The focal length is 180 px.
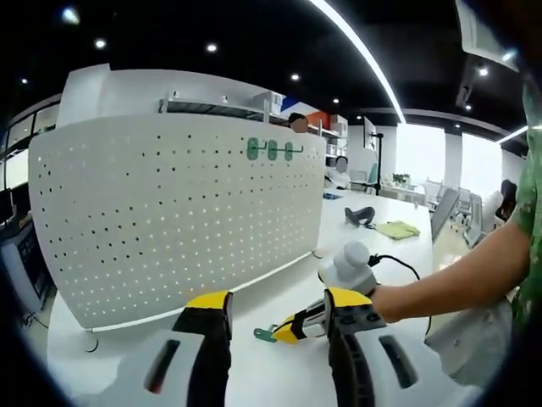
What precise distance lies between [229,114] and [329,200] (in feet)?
6.977

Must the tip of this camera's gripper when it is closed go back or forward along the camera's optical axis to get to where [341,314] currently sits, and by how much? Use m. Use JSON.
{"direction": "back", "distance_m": 0.056}

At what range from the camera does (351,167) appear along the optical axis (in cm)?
525.0

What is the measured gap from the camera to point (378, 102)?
3.547 m

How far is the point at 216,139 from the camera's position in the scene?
282 mm

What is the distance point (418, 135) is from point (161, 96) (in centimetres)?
637.0

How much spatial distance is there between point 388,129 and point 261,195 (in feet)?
19.776

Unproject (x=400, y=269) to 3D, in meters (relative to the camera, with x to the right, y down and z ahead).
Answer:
(0.398, 0.196, 0.445)

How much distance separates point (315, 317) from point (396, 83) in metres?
4.237

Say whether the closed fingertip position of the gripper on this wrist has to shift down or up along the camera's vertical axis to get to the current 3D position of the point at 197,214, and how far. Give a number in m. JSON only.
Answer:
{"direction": "up", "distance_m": 0.039}

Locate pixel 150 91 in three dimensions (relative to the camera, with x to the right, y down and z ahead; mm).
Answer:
(-1781, -1646, 1670)

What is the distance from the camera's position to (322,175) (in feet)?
1.718

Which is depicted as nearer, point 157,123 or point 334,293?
point 334,293

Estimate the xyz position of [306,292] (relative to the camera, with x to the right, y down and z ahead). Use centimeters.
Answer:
(7.5, 20.1, 38.6)

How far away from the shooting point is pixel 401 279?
39.6cm

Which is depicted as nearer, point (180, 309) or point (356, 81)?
point (180, 309)

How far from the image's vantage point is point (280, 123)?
121.57 inches

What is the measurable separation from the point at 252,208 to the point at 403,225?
83.0cm

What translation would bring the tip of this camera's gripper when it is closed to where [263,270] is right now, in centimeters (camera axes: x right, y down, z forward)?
(-2.7, 10.8, 31.3)

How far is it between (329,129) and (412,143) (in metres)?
2.714

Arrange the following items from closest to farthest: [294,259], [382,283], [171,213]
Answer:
[171,213] → [382,283] → [294,259]

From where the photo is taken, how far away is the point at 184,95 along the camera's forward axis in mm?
2058

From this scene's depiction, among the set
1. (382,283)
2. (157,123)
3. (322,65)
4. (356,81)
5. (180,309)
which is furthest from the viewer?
(356,81)

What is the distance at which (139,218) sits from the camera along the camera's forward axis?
0.219m

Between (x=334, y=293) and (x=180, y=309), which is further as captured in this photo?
(x=180, y=309)

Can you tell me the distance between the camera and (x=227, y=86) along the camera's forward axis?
250.0cm

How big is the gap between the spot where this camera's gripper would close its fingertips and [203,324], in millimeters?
65
